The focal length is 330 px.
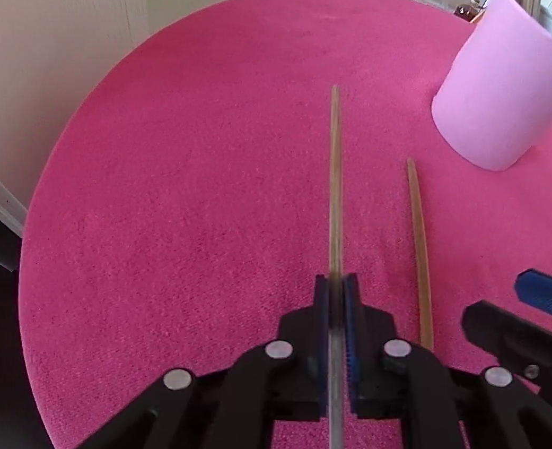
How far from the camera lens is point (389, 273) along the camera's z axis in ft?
0.518

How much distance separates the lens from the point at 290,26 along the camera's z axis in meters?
0.238

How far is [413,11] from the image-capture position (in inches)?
11.16

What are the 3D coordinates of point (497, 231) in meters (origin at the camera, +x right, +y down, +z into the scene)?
(0.141, 0.007, 0.174)

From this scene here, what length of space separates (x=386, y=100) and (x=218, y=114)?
0.118 meters

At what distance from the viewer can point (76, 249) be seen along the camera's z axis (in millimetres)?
146

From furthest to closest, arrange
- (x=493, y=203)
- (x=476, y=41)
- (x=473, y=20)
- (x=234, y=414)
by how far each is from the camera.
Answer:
(x=473, y=20)
(x=493, y=203)
(x=476, y=41)
(x=234, y=414)

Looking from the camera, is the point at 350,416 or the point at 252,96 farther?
the point at 252,96

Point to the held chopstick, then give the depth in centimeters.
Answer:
[336,188], 15.0 centimeters

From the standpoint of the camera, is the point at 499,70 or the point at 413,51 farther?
the point at 413,51

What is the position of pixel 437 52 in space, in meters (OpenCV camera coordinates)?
(0.150, -0.165, 0.252)

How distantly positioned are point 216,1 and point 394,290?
180.7 cm

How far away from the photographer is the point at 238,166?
0.175m

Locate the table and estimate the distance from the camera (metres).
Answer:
(171, 166), 0.171 metres

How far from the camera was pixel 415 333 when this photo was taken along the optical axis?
14.5 cm

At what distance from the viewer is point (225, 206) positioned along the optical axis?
0.164 m

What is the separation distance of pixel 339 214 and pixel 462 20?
1.160 feet

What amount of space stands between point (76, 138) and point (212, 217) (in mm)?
108

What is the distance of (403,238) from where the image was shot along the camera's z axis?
0.167 meters
